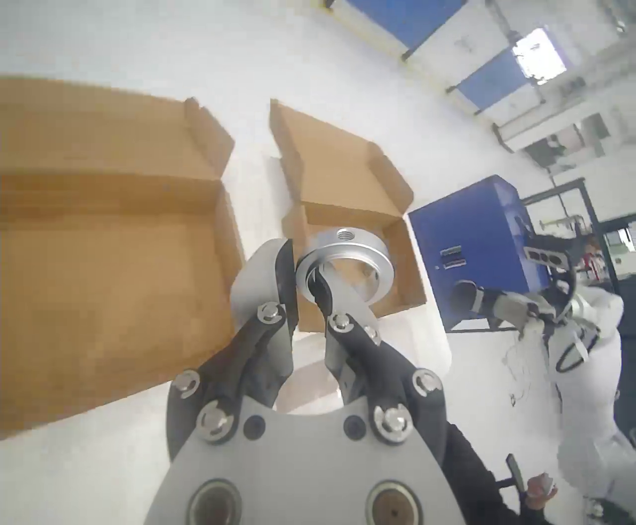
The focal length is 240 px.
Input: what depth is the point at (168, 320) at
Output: 30.5 centimeters
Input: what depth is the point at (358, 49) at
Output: 256.1 centimeters
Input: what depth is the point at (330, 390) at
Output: 42.1 centimeters
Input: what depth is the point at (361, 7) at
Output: 246.2 centimeters
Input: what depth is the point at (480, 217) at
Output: 110.6 centimeters
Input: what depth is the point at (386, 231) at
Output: 62.7 centimeters
